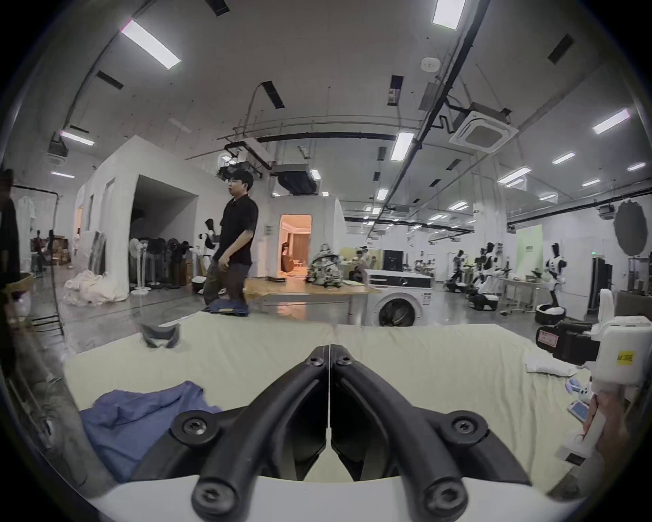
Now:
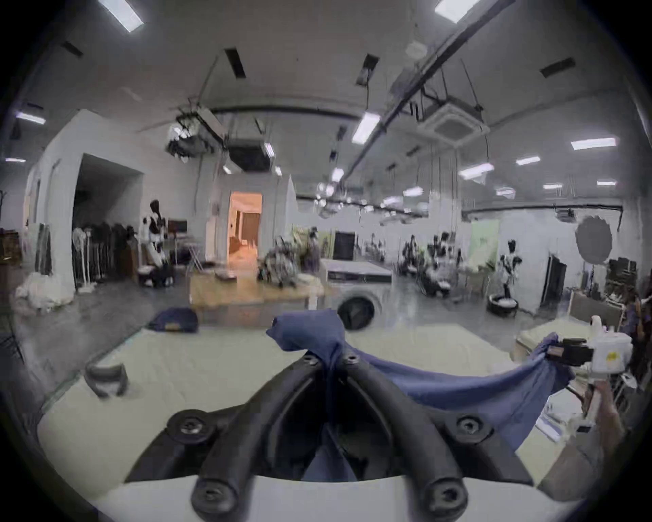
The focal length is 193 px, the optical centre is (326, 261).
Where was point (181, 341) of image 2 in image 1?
[233, 321]
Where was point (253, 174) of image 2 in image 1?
[301, 197]
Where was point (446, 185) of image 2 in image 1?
[488, 195]
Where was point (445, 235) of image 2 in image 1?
[491, 245]
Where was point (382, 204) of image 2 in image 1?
[429, 221]
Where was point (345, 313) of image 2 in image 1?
[390, 320]
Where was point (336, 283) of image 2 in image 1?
[378, 287]
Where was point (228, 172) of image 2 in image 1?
[277, 196]
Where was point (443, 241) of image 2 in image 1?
[489, 252]
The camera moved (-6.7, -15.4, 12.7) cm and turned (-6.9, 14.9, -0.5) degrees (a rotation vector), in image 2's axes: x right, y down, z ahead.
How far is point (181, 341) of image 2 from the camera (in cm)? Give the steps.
Same point in image 1: (233, 321)
Lens distortion: too large to triangulate
Depth ~ 68.9 cm
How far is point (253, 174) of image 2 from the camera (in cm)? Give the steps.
Same point in image 1: (301, 197)
Lens distortion: too large to triangulate
Depth ~ 585.9 cm
